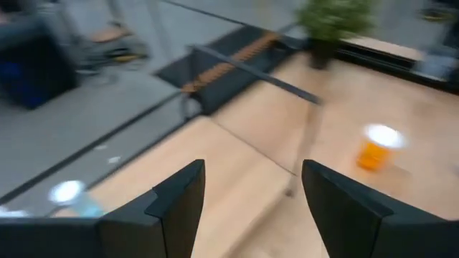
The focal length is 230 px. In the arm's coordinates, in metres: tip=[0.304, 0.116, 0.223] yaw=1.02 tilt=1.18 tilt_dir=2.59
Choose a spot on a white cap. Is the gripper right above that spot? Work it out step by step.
White cap: at (64, 194)
Going straight down, the gripper lands: below the picture
Offset right in the picture: about -0.190 m
Offset up in the picture: about 0.069 m
Picture right, in the arm's axes = (cos(yaw), sin(yaw)) = (cos(1.02), sin(1.02)) = (0.523, 0.852)
Picture up, in the arm's axes = (-sin(yaw), cos(yaw)) = (-0.852, 0.523)
Move = offset right * picture right + offset up * picture up = -0.190 * (0.523, 0.852) + 0.069 * (-0.852, 0.523) = (-0.158, -0.126) m
Target = tip + move = (0.304, 0.116) + (-0.158, -0.126) = (0.146, -0.010) m
Distance to move = sqrt((-0.158)^2 + (-0.126)^2) = 0.202 m
Lined up (within 0.02 m)? 0.202 >= 0.02, so no
